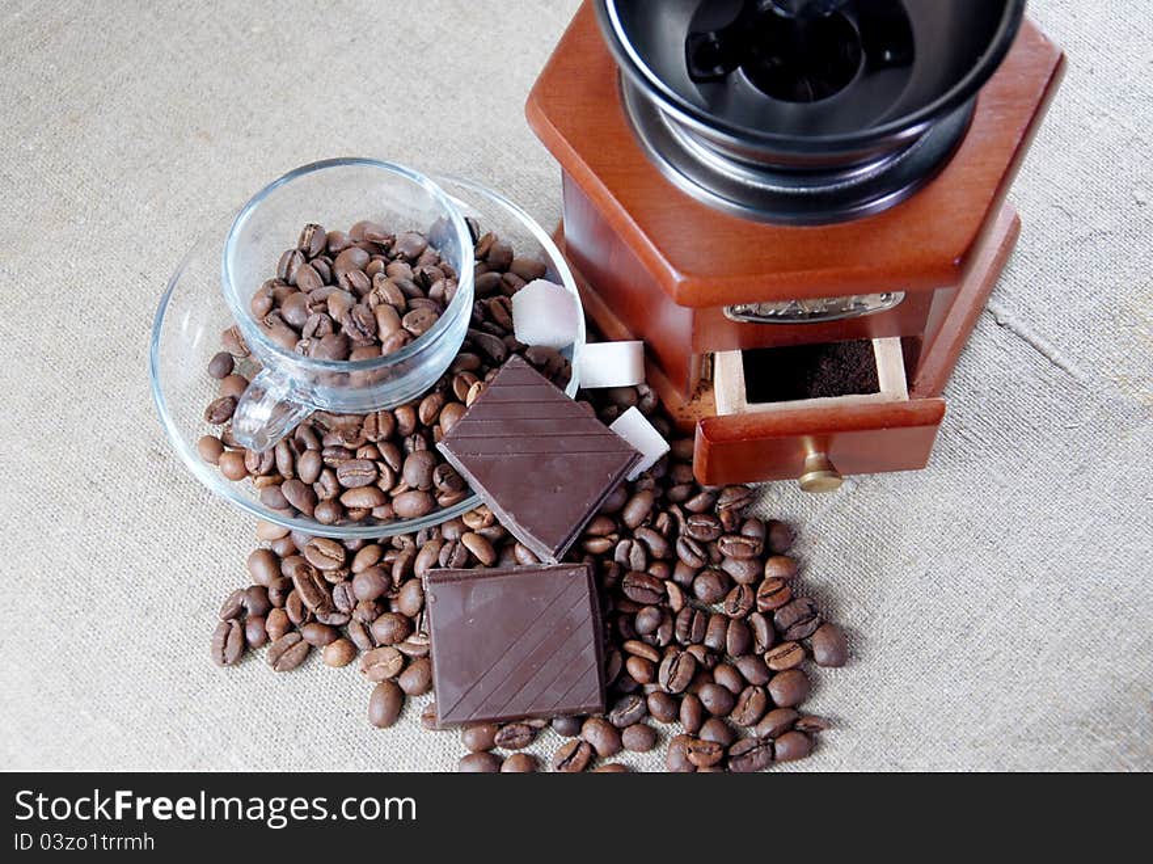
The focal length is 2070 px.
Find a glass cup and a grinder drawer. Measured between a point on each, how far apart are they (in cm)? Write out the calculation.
Glass cup: pixel (332, 211), depth ≈ 72.5 cm
Grinder drawer: pixel (812, 417), depth ≈ 66.5 cm
Offset across the image ≈ 17.8 cm
Depth offset = 72.5 - 66.5 = 6.0 cm
Distance = √(offset across the image² + depth offset²) = √(17.8² + 6.0²) = 18.8 cm
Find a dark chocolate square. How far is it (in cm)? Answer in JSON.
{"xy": [537, 459], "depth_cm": 69.1}
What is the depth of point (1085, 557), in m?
0.722
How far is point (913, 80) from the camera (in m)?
0.633
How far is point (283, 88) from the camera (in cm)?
80.9
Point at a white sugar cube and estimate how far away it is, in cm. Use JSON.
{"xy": [640, 439], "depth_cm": 71.5}
